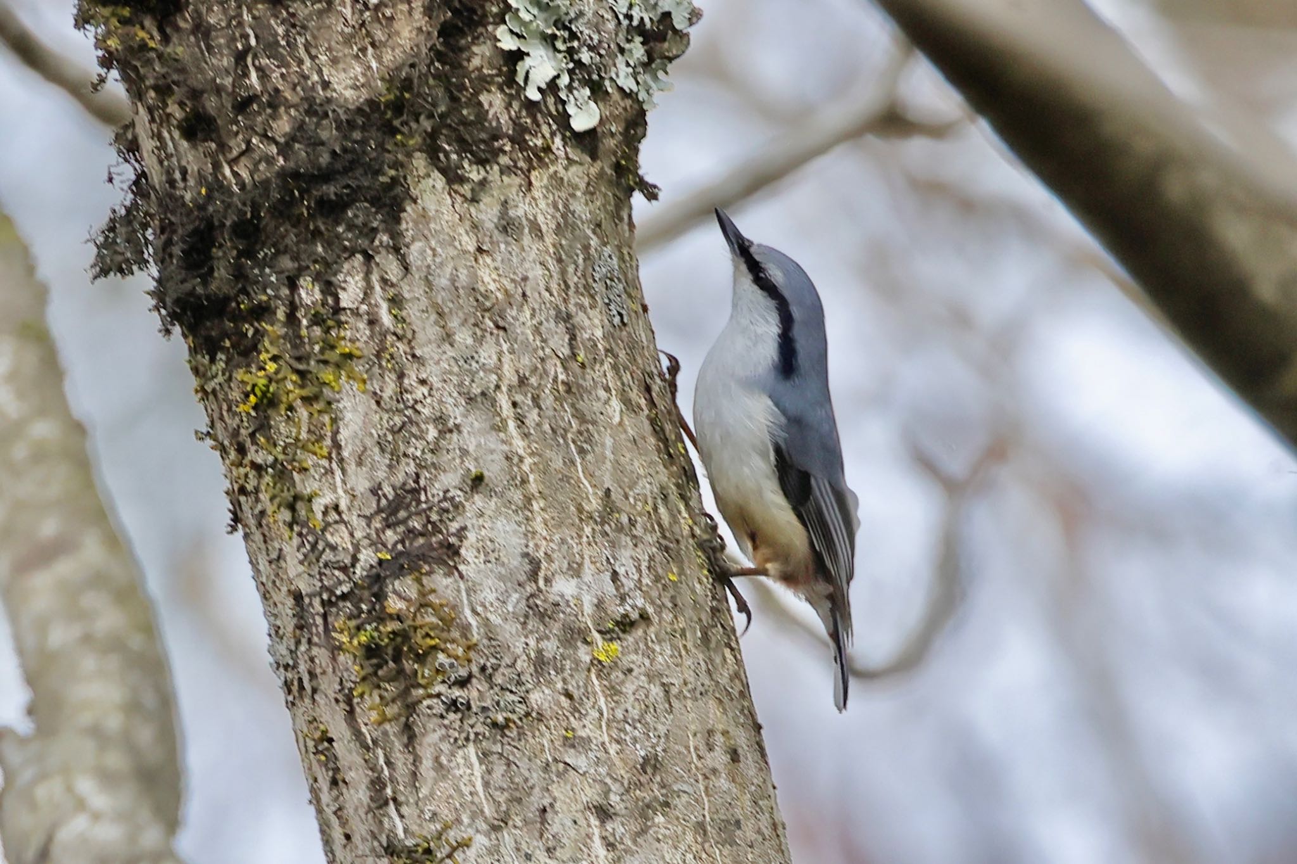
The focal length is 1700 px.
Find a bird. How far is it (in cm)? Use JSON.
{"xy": [778, 438], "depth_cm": 43.4}
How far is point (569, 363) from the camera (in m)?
0.293
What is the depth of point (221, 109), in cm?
28.5
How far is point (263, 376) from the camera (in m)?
0.283
